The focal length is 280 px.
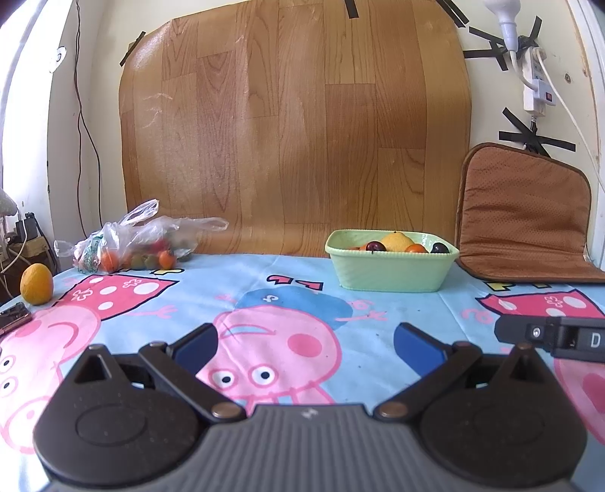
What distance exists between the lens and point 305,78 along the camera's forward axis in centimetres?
42.9

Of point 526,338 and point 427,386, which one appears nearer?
point 427,386

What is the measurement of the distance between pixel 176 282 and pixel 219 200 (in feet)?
0.774

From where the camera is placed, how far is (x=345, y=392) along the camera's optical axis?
0.579 feet

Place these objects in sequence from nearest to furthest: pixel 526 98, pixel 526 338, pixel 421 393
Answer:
pixel 421 393 < pixel 526 338 < pixel 526 98

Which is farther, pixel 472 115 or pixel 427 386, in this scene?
pixel 472 115

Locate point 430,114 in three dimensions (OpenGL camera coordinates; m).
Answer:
(0.210, 0.254, -0.410)

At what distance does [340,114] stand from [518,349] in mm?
462

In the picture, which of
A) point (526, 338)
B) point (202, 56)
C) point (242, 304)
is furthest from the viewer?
point (202, 56)

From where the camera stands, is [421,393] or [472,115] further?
[472,115]

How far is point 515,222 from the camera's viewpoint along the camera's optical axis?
0.442 metres

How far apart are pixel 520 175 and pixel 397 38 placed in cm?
34.7

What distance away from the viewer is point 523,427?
0.133 ft

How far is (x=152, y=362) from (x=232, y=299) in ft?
0.802

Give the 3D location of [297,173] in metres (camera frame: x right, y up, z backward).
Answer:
(-0.022, 0.158, -0.496)

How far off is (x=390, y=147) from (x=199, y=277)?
1.243 feet

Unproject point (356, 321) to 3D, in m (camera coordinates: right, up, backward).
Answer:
(0.045, -0.059, -0.267)

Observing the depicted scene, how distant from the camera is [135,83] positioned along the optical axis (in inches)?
18.30

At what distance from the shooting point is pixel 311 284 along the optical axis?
36.2 cm

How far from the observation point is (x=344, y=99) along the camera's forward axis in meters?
0.429

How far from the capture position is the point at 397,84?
40.2 centimetres

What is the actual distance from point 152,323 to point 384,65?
525 mm

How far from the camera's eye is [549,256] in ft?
1.363
